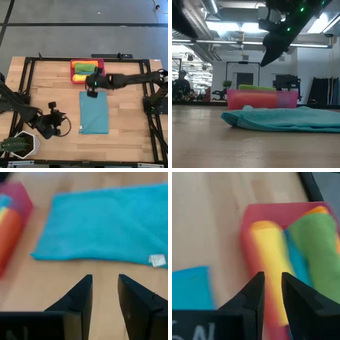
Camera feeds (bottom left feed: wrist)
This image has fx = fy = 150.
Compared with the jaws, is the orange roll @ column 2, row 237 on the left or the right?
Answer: Left
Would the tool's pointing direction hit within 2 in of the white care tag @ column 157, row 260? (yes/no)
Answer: No
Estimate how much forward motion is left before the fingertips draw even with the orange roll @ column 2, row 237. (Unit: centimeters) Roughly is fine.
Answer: About 23 cm
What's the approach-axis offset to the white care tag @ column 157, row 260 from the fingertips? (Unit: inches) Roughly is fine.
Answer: About 6 in
